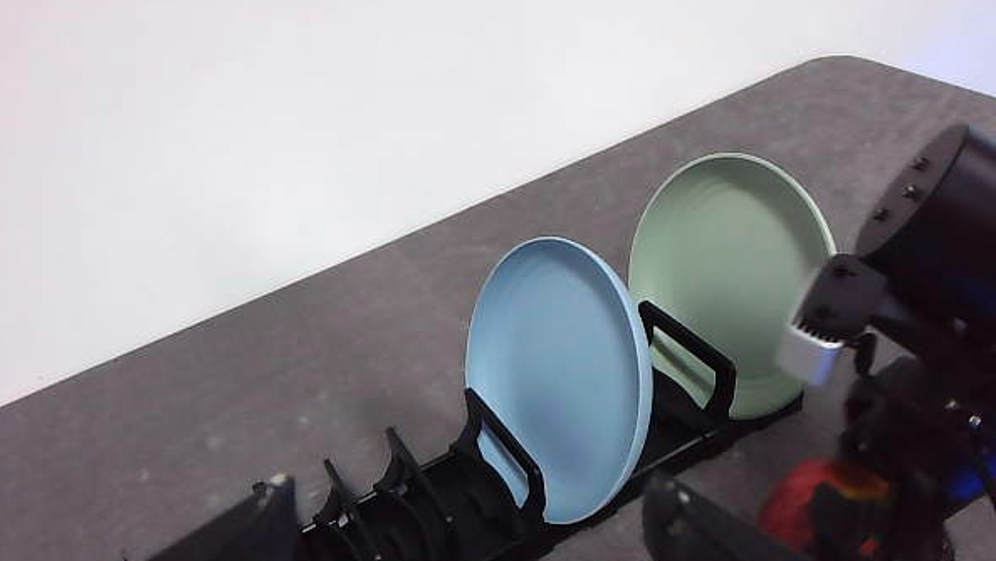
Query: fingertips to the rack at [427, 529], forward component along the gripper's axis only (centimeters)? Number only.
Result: 35.9
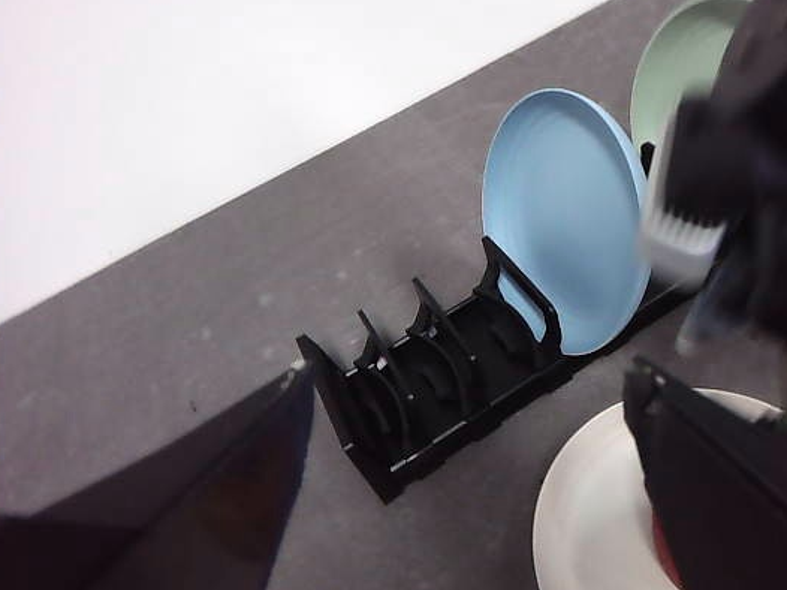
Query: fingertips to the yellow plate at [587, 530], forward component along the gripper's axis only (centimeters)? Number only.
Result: 24.0
